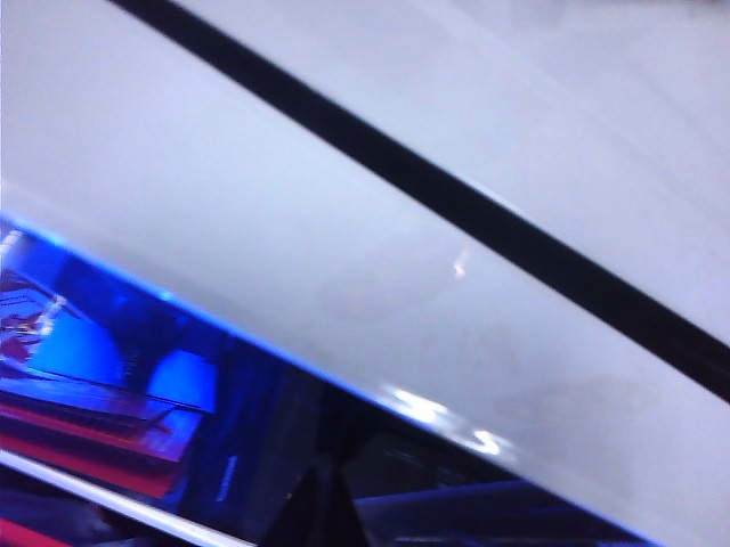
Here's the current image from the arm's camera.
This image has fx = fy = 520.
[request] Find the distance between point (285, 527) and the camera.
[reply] 0.083 m.
